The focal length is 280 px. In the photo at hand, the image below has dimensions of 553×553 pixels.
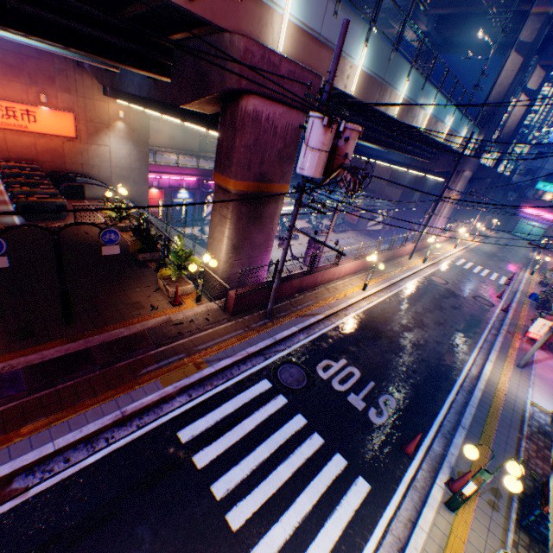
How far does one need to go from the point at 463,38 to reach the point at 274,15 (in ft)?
156

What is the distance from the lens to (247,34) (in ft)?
28.8

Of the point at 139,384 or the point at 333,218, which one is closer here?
the point at 139,384

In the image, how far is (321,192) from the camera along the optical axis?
37.6m

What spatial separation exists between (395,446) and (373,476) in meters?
1.35

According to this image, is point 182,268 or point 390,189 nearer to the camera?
point 182,268

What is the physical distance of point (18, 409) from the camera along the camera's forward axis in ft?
21.5

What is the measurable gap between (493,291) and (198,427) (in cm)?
2481

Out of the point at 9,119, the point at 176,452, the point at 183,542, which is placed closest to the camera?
the point at 183,542

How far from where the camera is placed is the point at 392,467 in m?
7.66

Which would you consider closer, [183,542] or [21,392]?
[183,542]

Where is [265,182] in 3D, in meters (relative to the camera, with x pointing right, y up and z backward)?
(-0.44, 3.83, -11.30)

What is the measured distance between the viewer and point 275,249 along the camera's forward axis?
1382 inches

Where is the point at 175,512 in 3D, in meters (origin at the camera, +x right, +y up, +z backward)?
(-2.09, -4.91, -5.74)

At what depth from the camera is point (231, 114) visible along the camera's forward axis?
380 inches

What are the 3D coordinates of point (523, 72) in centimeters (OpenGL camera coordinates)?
(2506, 2076, -2809)

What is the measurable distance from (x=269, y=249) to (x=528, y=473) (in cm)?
1195

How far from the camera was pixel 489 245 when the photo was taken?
3872 cm

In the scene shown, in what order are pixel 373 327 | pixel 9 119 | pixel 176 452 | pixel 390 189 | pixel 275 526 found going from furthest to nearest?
pixel 390 189
pixel 9 119
pixel 373 327
pixel 176 452
pixel 275 526

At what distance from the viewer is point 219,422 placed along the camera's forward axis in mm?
7625

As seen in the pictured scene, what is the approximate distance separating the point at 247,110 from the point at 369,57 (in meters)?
7.97

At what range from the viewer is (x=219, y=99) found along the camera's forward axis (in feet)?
32.1

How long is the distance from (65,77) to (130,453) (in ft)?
76.1
